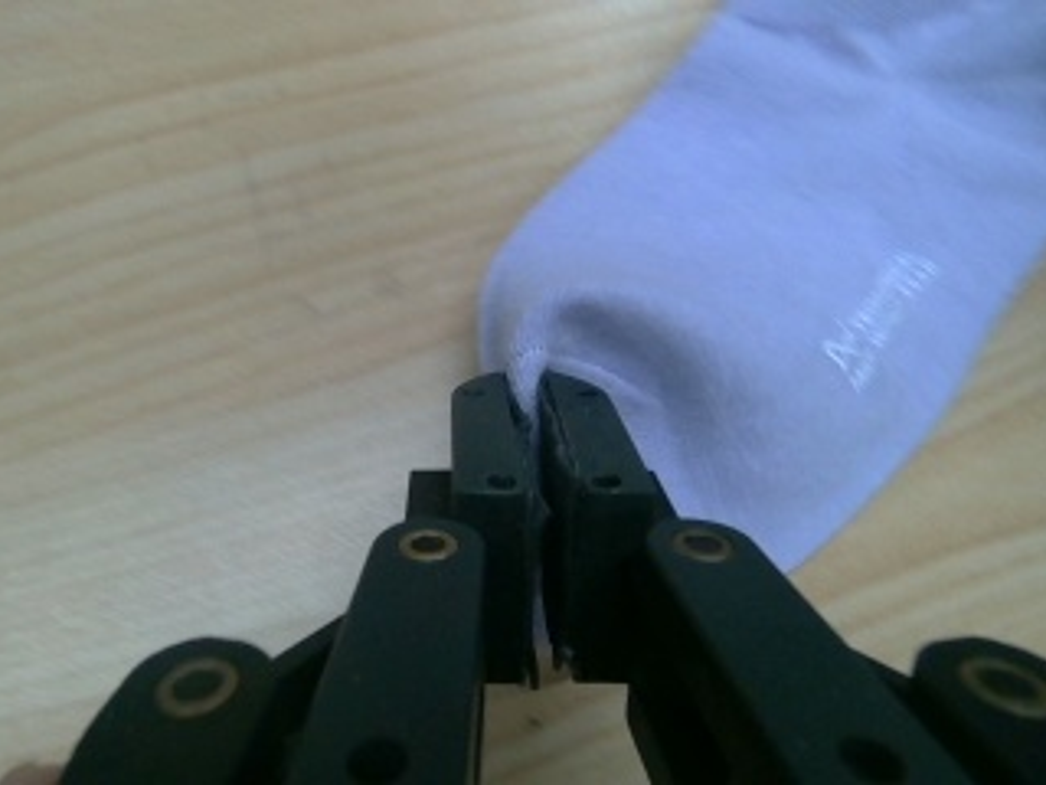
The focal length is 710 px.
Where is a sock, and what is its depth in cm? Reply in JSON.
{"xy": [766, 269], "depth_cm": 12.8}
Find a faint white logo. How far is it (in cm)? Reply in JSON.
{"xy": [851, 348], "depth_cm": 12.2}
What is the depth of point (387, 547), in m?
0.071
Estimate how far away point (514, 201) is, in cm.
14.7
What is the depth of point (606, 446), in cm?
8.4
